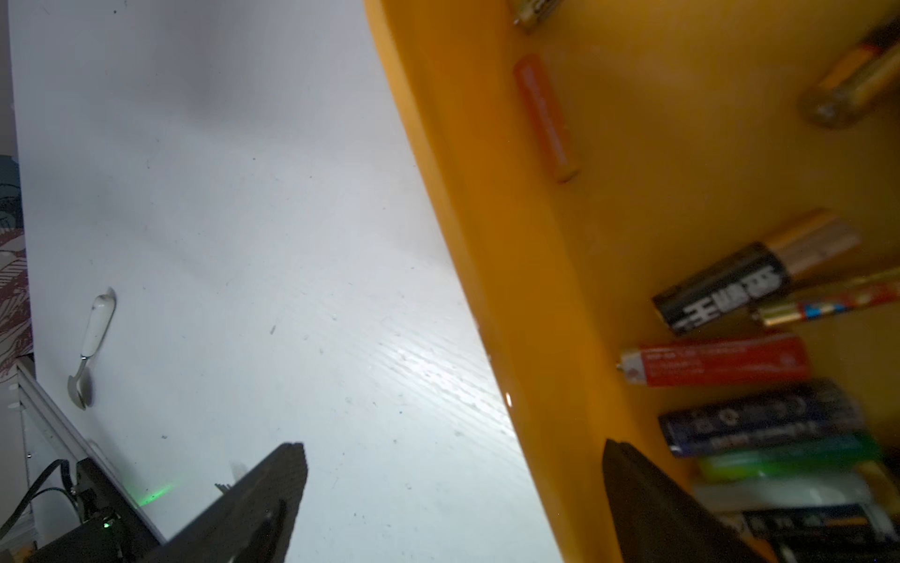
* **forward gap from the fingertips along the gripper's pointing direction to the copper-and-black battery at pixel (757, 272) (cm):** 2.6
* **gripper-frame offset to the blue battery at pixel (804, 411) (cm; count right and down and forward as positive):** (10.9, -1.1, 0.8)
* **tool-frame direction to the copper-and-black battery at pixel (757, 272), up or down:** up
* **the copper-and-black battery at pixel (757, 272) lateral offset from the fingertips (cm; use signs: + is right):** 9.4
